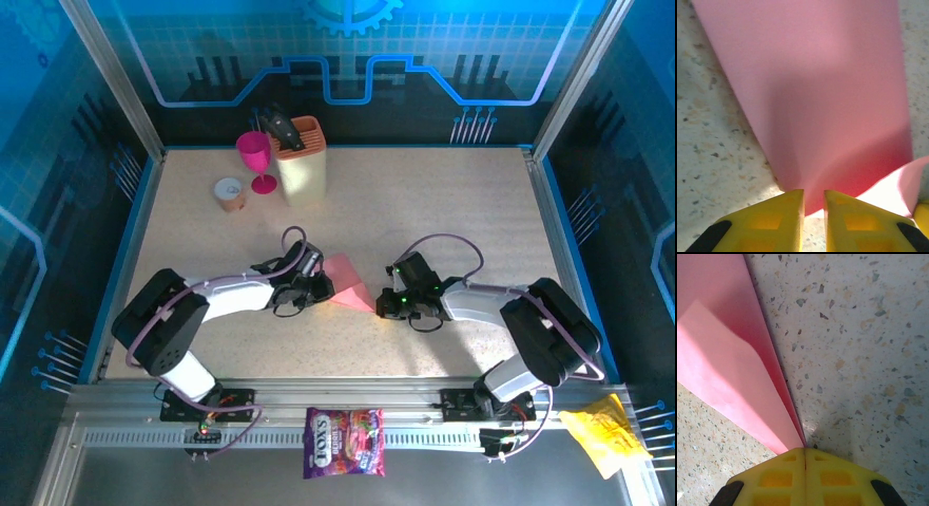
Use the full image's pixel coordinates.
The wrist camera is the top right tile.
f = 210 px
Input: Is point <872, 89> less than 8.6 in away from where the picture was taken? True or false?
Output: true
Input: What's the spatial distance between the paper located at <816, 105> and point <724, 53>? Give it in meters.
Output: Estimated: 0.05 m.
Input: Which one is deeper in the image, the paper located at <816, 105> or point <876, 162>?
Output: I'd go with point <876, 162>.
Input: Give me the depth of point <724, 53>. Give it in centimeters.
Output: Roughly 8 cm from the viewpoint.
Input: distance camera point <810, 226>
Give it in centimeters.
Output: About 12 cm from the camera.
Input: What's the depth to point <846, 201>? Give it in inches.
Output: About 3 in.
